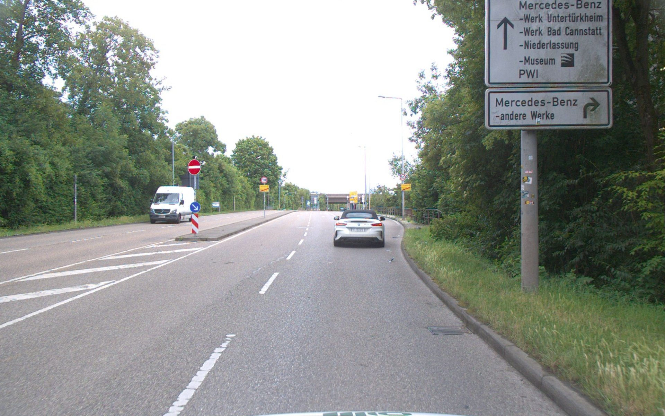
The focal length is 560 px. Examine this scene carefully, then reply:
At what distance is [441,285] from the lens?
31.1 feet

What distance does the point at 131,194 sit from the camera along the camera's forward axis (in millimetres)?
41449

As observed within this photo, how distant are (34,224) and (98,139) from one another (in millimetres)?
11554

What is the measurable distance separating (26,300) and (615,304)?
336 inches

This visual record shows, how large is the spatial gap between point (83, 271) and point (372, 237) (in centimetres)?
1036

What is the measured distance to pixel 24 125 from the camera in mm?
28240

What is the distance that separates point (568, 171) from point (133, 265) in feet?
32.6

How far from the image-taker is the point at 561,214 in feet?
42.9

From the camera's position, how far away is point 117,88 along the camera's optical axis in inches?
1637

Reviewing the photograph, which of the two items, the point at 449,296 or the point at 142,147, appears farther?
the point at 142,147

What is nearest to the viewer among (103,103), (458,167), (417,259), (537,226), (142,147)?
(537,226)

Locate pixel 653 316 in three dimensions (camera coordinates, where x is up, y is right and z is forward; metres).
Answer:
(-1.37, 4.05, 7.19)

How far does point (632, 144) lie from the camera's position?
11797mm

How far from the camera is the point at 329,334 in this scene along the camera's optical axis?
21.6ft

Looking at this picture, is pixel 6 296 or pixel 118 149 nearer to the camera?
pixel 6 296

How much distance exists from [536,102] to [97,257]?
428 inches

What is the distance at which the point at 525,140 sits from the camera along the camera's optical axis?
12785mm

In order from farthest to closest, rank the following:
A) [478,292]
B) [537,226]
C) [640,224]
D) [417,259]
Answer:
[417,259]
[537,226]
[640,224]
[478,292]

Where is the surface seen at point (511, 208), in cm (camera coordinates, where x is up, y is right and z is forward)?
(-8, 425, 1371)

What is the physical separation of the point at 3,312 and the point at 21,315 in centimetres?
41

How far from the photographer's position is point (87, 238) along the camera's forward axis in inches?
758

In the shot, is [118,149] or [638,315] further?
[118,149]

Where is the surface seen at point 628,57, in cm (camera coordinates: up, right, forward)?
(259, 538, 1034)
